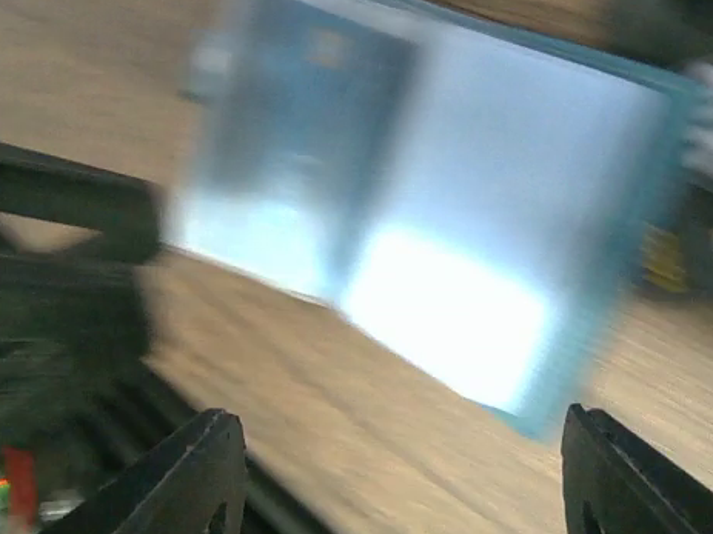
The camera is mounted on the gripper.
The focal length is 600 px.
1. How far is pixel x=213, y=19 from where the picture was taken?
24.8 centimetres
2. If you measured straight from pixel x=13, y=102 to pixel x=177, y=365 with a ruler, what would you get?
20.1 centimetres
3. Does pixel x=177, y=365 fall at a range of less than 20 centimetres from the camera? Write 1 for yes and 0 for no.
0
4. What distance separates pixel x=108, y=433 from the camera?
30.1 centimetres
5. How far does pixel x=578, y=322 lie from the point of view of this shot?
15.2 centimetres
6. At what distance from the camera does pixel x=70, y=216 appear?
11.4 centimetres
